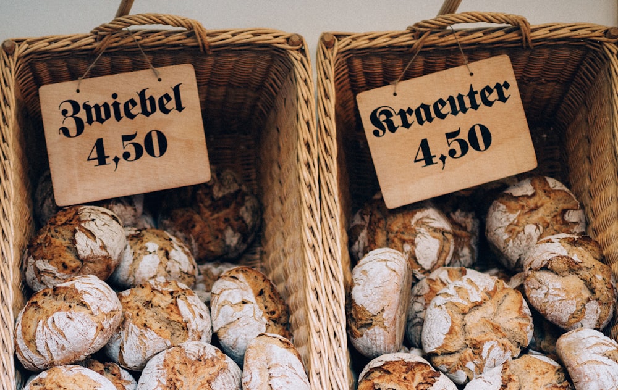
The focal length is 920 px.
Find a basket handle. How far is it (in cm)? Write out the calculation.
Position in the image: (477, 19)
Opposite edges: (409, 26), (529, 25)
Apparent span = √((529 - 409)² + (26 - 25)²) = 120 px
Real span ≈ 20.5 cm
Distance from the camera = focal length × real span / apparent span = 920 × 20.5 / 120 = 157.2 cm
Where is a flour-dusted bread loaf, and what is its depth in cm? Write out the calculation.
Position in the image: (475, 326)
Opposite edges: (428, 358), (522, 295)
Apparent span = √((522 - 428)² + (358 - 295)²) = 113 px
Real span ≈ 17.6 cm
Distance from the camera = focal length × real span / apparent span = 920 × 17.6 / 113 = 143.3 cm
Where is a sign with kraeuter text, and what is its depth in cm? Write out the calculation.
Position in the image: (447, 131)
Opposite edges: (370, 152), (522, 110)
Apparent span = √((522 - 370)² + (152 - 110)²) = 158 px
Real span ≈ 27.3 cm
Distance from the camera = focal length × real span / apparent span = 920 × 27.3 / 158 = 159.0 cm
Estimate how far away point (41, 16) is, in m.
1.843
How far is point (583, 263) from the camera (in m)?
1.485
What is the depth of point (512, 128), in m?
1.603
